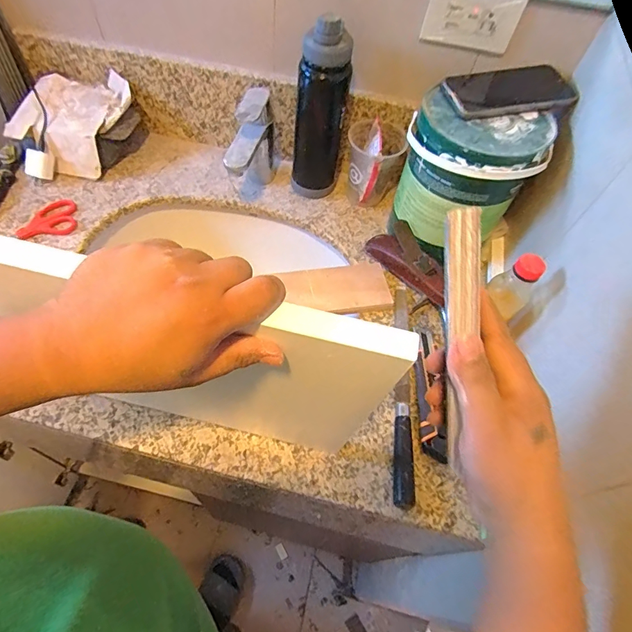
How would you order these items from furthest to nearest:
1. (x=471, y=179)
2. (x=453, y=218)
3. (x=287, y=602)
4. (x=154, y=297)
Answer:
(x=287, y=602)
(x=471, y=179)
(x=453, y=218)
(x=154, y=297)

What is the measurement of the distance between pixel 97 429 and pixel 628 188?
0.65 m

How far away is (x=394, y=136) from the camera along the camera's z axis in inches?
28.62

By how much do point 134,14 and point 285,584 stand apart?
1411 mm

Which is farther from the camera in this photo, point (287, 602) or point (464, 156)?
point (287, 602)

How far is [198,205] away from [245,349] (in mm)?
569

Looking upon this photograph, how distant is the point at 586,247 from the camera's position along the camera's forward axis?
1.573 feet

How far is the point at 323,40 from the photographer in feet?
1.87

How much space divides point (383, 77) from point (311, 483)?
61.2 cm

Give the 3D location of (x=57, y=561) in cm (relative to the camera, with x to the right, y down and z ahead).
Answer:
(-17.0, 16.2, 25.8)

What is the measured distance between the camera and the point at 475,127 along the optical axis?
556mm

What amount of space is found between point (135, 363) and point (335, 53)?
20.73 inches

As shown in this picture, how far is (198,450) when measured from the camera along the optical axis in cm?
51.0

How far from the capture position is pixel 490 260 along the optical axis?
70.9cm

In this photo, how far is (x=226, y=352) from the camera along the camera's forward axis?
0.877 feet

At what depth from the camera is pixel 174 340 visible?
23.2 cm

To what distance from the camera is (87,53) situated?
2.377 feet

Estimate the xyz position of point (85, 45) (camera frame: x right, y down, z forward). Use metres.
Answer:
(-0.403, -0.469, 0.719)

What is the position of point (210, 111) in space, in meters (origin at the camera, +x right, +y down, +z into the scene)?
(-0.196, -0.374, 0.767)

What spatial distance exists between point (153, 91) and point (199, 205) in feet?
0.73

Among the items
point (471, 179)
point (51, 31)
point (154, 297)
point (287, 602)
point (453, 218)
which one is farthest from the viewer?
point (287, 602)

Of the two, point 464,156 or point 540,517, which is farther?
point 464,156

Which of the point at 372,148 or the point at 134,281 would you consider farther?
the point at 372,148
